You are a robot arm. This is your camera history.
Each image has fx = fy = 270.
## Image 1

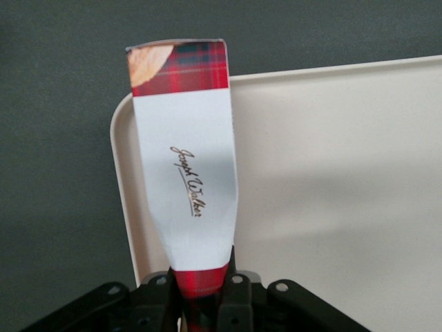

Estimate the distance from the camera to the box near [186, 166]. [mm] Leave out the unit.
111

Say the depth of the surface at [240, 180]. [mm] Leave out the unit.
212

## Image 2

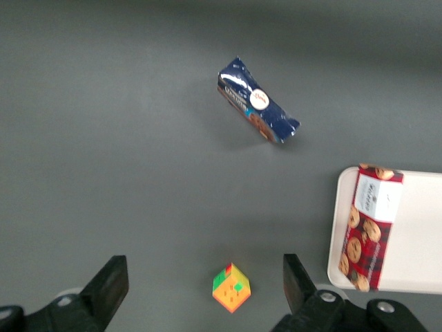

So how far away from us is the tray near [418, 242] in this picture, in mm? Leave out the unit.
558

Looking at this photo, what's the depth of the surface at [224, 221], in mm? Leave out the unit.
544

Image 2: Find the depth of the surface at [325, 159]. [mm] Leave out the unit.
535

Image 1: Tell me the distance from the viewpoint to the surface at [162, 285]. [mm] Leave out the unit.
113

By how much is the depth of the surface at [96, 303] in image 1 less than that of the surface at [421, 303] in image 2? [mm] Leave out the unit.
467

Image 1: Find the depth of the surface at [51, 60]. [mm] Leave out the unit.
191

